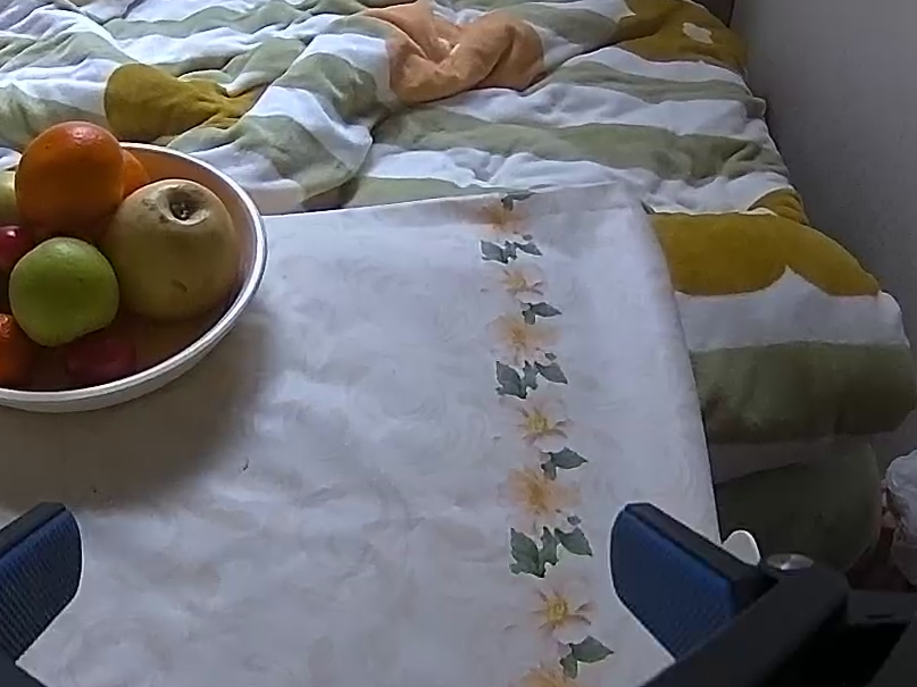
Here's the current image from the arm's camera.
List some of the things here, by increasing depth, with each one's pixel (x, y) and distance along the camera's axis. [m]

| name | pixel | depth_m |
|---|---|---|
| green apple | [64, 290] | 0.371 |
| red fruit | [106, 355] | 0.383 |
| green apple | [172, 248] | 0.396 |
| orange fruit | [71, 177] | 0.399 |

